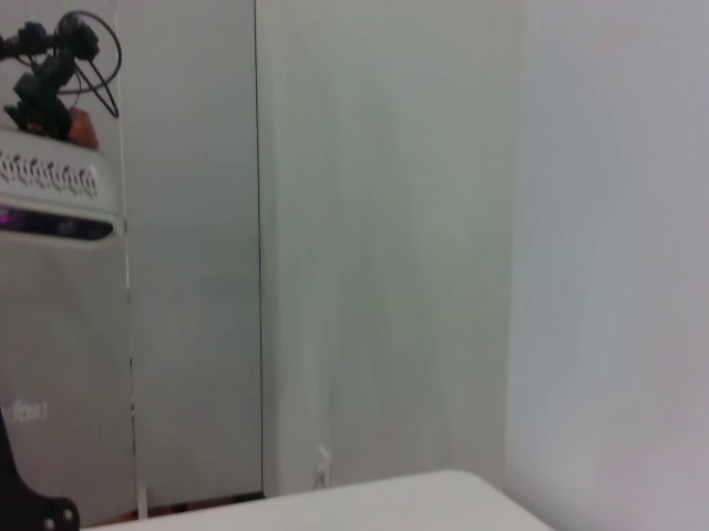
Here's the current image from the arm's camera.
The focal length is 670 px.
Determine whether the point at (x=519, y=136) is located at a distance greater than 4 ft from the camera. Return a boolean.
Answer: false
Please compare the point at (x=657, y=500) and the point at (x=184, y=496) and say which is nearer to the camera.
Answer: the point at (x=657, y=500)
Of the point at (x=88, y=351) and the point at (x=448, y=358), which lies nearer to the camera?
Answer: the point at (x=448, y=358)
